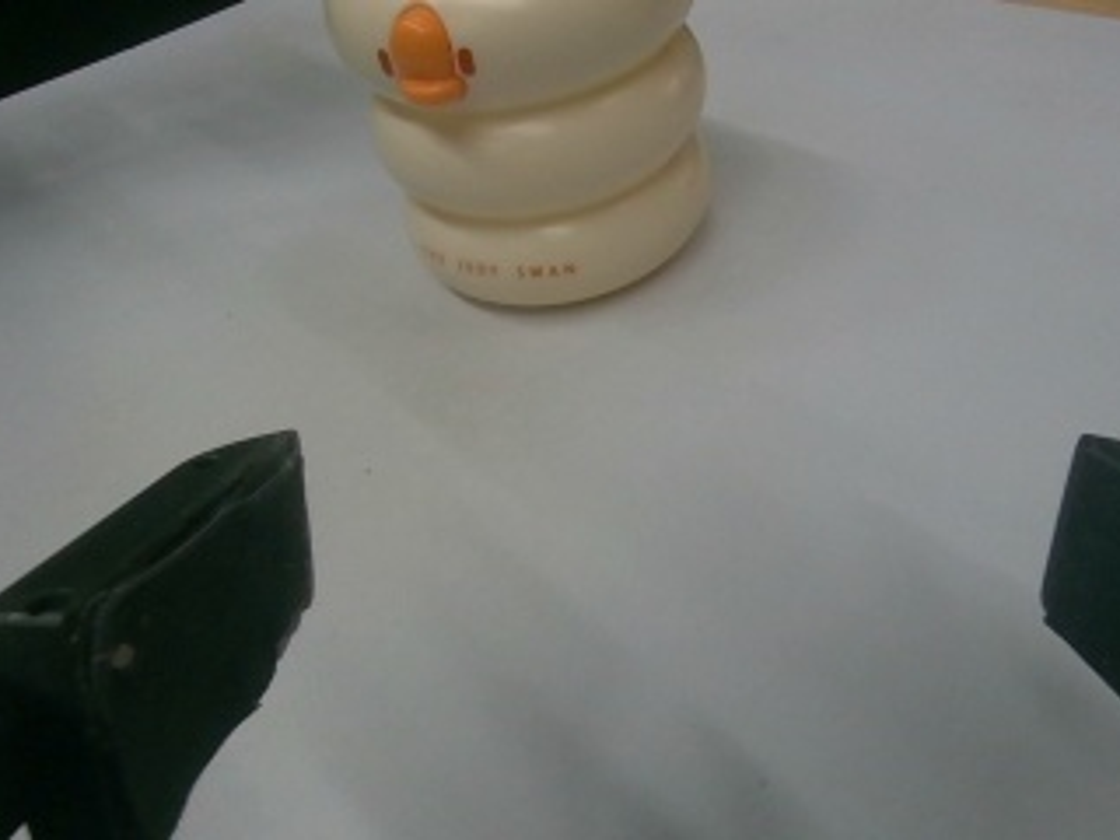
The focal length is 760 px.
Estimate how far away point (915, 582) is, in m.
0.16
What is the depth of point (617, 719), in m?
0.15
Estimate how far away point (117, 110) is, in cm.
41.5
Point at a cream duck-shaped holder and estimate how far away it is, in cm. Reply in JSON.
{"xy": [540, 92], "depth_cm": 18.5}
